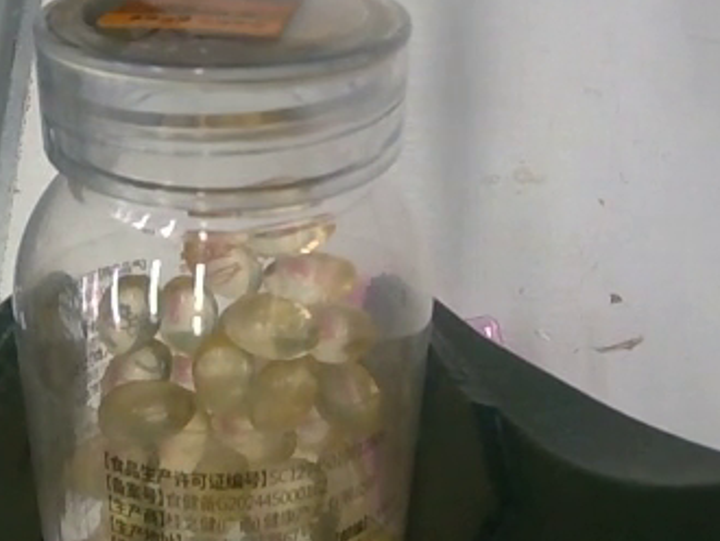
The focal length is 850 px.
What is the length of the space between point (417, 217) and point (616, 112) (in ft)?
0.28

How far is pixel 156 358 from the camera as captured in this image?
8.4 centimetres

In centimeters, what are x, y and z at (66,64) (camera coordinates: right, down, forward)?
(-2.7, -1.9, 7.4)

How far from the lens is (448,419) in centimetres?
10.1

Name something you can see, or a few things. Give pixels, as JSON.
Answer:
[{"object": "clear bottle", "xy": [221, 378]}]

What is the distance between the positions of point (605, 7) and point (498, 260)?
0.361 ft

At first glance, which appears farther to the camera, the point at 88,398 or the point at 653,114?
the point at 653,114

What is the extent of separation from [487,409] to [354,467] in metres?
0.02

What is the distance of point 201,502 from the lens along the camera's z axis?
3.54 inches

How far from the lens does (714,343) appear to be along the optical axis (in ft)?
1.02

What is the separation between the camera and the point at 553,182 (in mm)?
325

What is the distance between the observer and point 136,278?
0.08m

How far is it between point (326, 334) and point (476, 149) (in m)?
0.25

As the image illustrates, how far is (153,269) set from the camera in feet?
0.27

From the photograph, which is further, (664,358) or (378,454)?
(664,358)

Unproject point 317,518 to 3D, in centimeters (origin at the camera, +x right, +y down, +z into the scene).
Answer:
(-0.5, 2.7, 9.6)

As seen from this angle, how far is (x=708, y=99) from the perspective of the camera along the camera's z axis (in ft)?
1.08
